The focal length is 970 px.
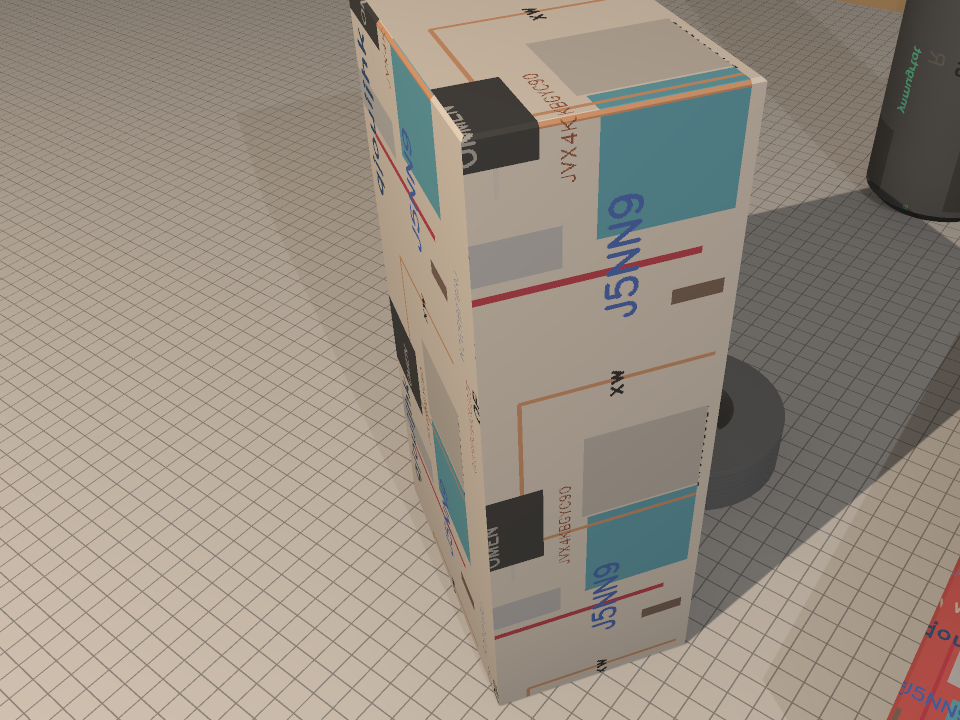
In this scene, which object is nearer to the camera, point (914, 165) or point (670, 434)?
point (670, 434)

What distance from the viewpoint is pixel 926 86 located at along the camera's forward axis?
17.01 inches

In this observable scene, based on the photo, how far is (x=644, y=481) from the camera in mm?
241

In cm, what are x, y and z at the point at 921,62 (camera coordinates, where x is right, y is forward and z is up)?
(19.6, 43.0, 13.2)

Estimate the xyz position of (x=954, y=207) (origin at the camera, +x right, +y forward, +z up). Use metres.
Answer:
(0.224, 0.457, 0.072)

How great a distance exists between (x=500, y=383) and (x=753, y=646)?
5.70 inches

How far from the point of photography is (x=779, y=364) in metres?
0.395

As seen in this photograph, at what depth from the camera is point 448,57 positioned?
0.195 m

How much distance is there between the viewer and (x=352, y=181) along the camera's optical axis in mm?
529

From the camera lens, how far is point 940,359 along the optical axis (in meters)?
0.392

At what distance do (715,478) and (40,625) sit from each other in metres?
0.227

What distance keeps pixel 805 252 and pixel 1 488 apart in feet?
1.174

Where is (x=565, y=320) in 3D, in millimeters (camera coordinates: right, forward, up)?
(18, 201, 8)

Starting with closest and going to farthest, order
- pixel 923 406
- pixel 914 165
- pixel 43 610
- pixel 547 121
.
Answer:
pixel 547 121, pixel 43 610, pixel 923 406, pixel 914 165

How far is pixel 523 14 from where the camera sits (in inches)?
8.30

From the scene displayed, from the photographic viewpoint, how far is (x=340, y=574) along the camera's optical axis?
0.324 m

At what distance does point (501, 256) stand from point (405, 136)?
4.5cm

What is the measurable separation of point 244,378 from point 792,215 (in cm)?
27.6

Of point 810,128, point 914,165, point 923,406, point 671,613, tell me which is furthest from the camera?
point 810,128

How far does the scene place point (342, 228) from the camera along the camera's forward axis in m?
0.492

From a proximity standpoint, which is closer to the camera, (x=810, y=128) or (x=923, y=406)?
(x=923, y=406)

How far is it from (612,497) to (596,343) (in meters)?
0.051

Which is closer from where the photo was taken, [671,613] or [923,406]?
[671,613]
